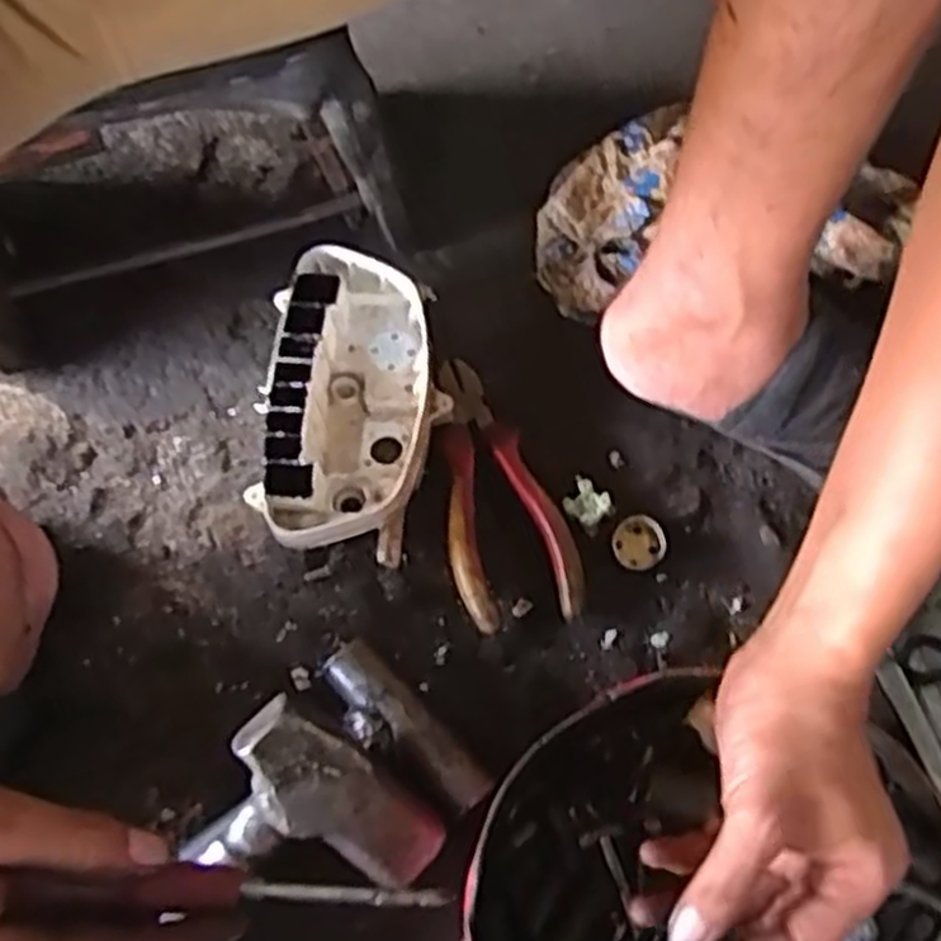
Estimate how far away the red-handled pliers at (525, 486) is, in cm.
55.7
